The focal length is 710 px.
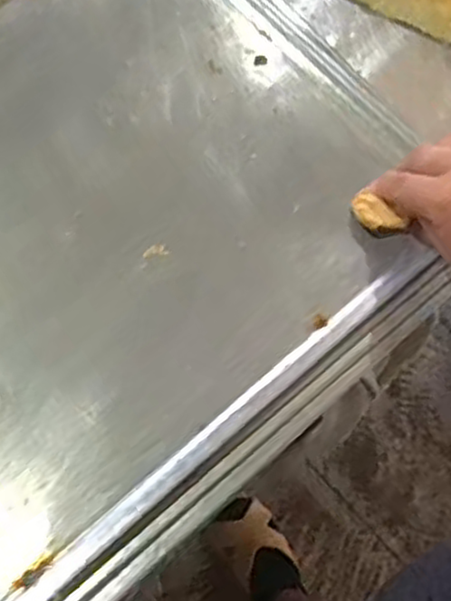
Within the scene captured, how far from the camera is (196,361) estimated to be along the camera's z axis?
1.374ft

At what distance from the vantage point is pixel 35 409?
1.321 feet

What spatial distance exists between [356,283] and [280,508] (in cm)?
90.3

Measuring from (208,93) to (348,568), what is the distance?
1001mm

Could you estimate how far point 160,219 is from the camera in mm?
439

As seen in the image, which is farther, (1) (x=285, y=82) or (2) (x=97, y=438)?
(1) (x=285, y=82)

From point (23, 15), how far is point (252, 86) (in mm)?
163

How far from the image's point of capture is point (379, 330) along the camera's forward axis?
1.455 ft

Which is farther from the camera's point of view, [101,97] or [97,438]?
[101,97]

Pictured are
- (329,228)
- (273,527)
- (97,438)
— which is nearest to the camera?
(97,438)

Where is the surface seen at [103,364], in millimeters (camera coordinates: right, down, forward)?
(-71, 37, 414)

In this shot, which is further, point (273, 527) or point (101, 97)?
point (273, 527)

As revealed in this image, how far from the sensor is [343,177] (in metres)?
0.46

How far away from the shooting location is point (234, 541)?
3.717 feet

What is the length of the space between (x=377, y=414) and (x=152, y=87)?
97.7 centimetres

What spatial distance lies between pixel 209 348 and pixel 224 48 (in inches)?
8.23

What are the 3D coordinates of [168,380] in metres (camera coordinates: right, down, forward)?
(-0.033, 0.046, 0.414)

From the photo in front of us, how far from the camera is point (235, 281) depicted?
436 mm

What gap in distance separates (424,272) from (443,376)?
3.193 feet

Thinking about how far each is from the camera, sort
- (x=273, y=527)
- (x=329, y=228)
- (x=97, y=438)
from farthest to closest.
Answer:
(x=273, y=527)
(x=329, y=228)
(x=97, y=438)

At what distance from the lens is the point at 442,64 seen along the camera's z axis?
55.7 cm

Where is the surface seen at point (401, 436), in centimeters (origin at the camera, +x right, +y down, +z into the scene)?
(30.3, 23.6, 132.9)

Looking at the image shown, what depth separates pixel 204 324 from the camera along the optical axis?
427 mm
